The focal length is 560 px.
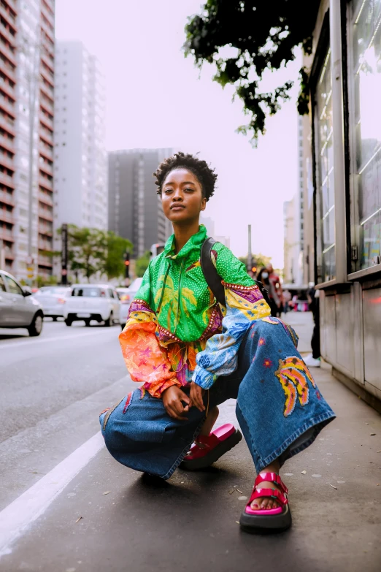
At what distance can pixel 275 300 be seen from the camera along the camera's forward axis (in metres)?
12.1

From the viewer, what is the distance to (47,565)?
75.7 inches

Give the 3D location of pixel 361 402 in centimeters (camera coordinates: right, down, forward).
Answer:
(149, 101, 491)

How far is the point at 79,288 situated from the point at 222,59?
1475 cm

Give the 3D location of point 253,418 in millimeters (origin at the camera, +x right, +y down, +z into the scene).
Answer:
(258, 541, 2311)

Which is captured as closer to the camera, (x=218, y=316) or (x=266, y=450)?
(x=266, y=450)

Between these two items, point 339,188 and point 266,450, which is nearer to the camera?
point 266,450

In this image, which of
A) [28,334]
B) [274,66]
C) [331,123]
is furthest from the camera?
[28,334]

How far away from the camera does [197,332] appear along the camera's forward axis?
2658 mm

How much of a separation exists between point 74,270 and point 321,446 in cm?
7063

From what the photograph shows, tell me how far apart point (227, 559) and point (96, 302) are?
748 inches

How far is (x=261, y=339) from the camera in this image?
234 cm

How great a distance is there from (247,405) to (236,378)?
0.80 feet

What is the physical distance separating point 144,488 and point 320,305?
4951 millimetres

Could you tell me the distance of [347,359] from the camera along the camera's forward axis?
16.8 ft

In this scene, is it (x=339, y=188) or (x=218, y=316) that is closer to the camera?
(x=218, y=316)

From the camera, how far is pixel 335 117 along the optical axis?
201 inches

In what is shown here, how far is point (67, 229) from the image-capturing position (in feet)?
219

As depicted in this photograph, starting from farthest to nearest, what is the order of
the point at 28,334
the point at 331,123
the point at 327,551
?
the point at 28,334 > the point at 331,123 > the point at 327,551

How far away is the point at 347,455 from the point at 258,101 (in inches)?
228

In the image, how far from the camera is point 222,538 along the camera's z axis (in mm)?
2115

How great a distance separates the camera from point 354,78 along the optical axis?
505 centimetres

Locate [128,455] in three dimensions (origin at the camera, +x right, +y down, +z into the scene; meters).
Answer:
(-0.30, 0.80, 2.68)
